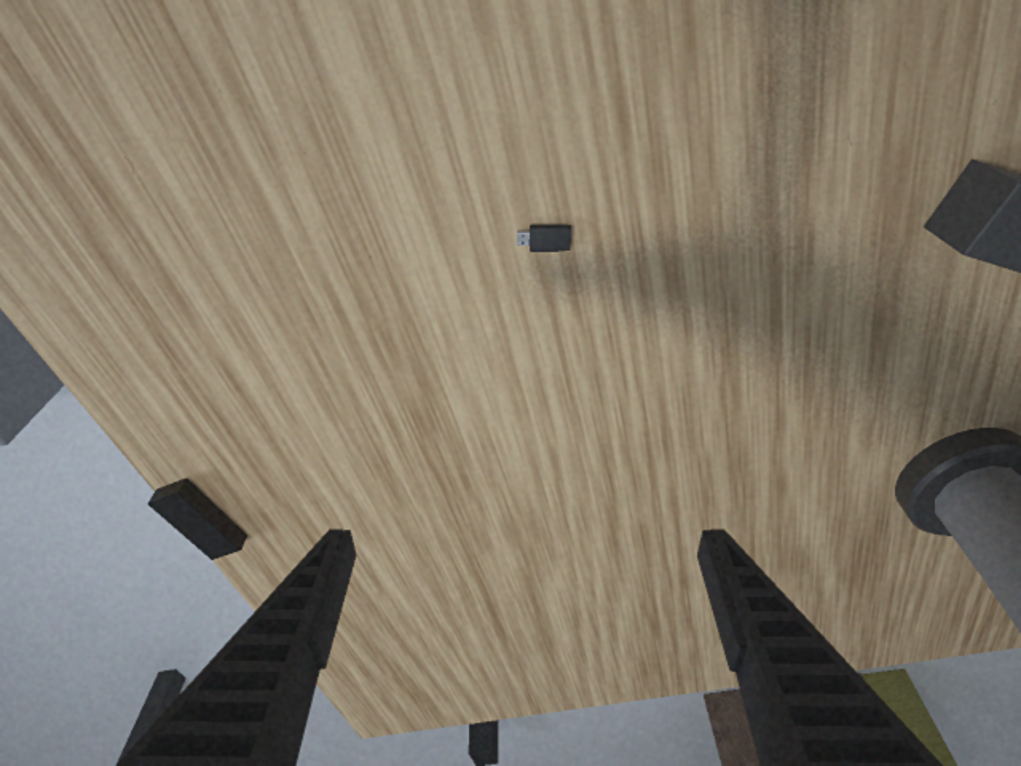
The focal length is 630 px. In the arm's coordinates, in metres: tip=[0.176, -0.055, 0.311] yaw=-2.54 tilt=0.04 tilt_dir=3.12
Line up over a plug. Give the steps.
Plug: pixel (546, 238)
Where the gripper would land: (512, 218)
Error right in the picture ≈ 0.018 m
Error up in the picture ≈ -0.009 m
Picture right, in the arm's axes = (cos(yaw), sin(yaw)) = (cos(-2.54), sin(-2.54)) = (-0.824, -0.566)
Picture up, in the arm's axes = (-sin(yaw), cos(yaw)) = (0.566, -0.824)
Move = error right * picture right + error up * picture up = 0.018 * (-0.824, -0.566) + (-0.009) * (0.566, -0.824) = (-0.020, -0.003) m
New position = tip + move = (0.176, -0.055) + (-0.020, -0.003) = (0.156, -0.058) m
Length of the move = sqrt((-0.020)^2 + (-0.003)^2) = 0.02022 m
Lined up before moving (within 0.02 m)? 0.02022 >= 0.02, so no
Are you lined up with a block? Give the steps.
Block: pixel (981, 216)
Where the gripper would land: (512, 218)
Error right in the picture ≈ 0.226 m
Error up in the picture ≈ 0.008 m
Picture right, in the arm's axes = (cos(yaw), sin(yaw)) = (cos(-2.54), sin(-2.54)) = (-0.824, -0.566)
Picture up, in the arm's axes = (-sin(yaw), cos(yaw)) = (0.566, -0.824)
Move = error right * picture right + error up * picture up = 0.226 * (-0.824, -0.566) + 0.008 * (0.566, -0.824) = (-0.182, -0.135) m
New position = tip + move = (0.176, -0.055) + (-0.182, -0.135) = (-0.006, -0.190) m
Length of the move = sqrt((-0.182)^2 + (-0.135)^2) = 0.227 m
Lined up (within 0.02 m)? 0.227 >= 0.02, so no
